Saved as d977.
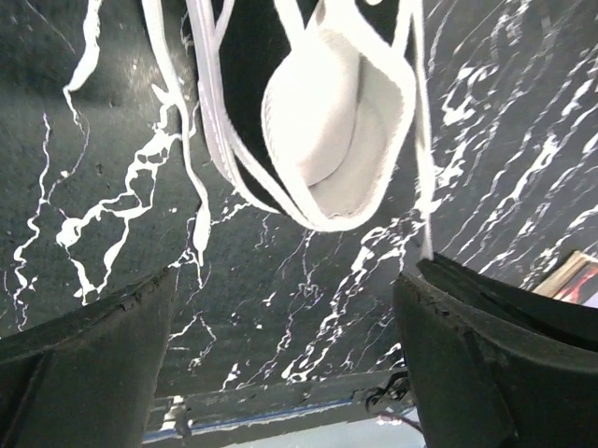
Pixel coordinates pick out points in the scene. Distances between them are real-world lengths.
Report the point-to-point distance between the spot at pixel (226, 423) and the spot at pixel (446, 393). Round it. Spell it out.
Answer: sixteen inches
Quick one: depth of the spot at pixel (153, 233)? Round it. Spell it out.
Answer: ten inches
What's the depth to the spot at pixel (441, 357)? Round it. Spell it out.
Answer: four inches
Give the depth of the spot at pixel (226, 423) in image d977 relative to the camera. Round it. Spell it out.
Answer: seventeen inches
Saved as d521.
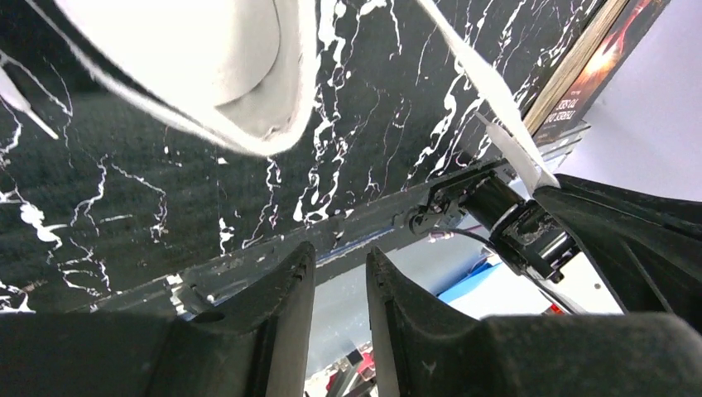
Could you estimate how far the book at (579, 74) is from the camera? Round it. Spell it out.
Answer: seventeen inches
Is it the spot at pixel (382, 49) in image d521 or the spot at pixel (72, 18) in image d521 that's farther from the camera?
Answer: the spot at pixel (382, 49) in image d521
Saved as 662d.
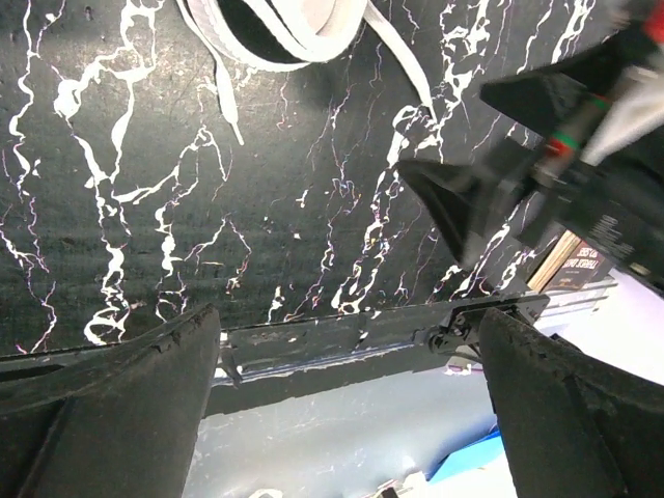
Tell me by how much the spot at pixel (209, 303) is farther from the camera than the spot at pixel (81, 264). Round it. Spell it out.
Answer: three inches
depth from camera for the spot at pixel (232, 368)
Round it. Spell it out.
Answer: seventeen inches
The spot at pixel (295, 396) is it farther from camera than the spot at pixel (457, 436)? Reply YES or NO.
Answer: NO
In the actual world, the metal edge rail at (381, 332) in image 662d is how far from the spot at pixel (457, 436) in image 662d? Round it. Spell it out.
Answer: nineteen inches
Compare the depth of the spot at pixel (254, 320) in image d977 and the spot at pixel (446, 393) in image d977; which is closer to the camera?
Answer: the spot at pixel (446, 393) in image d977
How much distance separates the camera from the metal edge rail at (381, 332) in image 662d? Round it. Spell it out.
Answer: twenty inches
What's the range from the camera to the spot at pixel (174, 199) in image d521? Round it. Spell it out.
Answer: nine inches
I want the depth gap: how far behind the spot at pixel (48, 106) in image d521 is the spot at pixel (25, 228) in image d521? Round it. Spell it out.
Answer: one inch
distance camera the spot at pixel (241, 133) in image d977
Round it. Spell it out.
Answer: six inches
